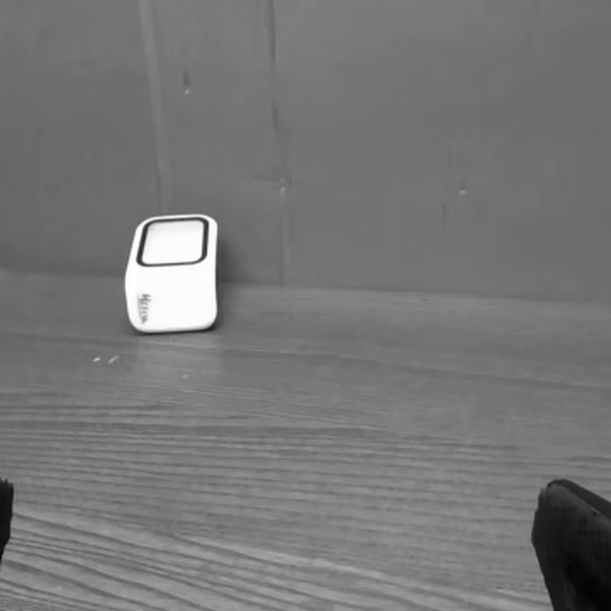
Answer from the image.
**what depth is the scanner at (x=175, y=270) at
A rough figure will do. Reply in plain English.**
I'd say 54 cm.

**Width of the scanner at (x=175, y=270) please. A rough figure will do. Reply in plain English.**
Just about 9 cm.

